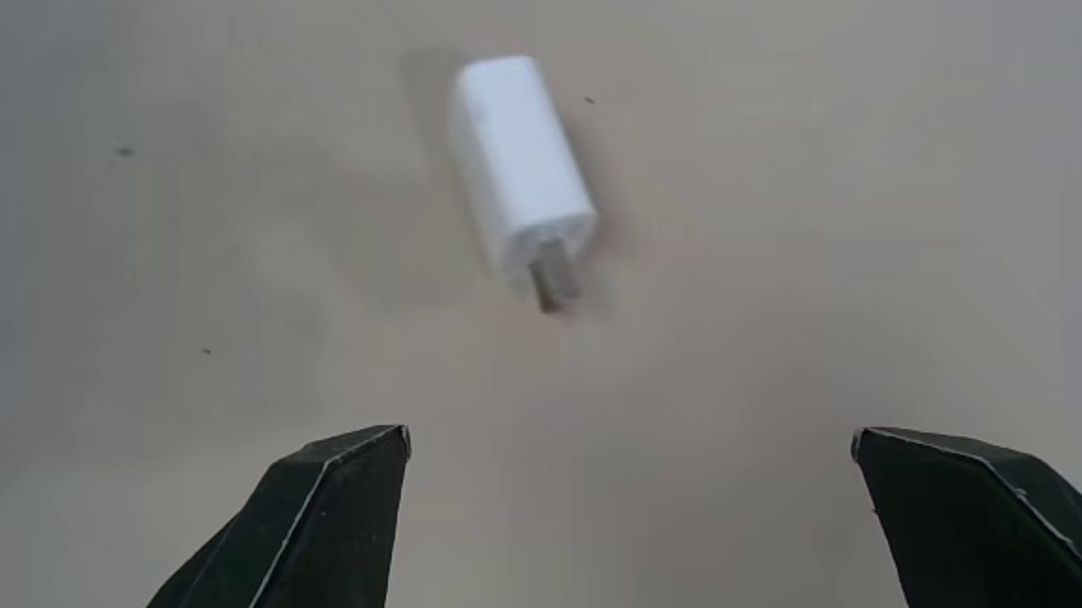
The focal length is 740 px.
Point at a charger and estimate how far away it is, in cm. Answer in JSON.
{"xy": [523, 170], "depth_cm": 17.2}
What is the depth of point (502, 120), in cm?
17.5
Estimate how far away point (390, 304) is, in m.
0.190
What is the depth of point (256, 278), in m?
0.185
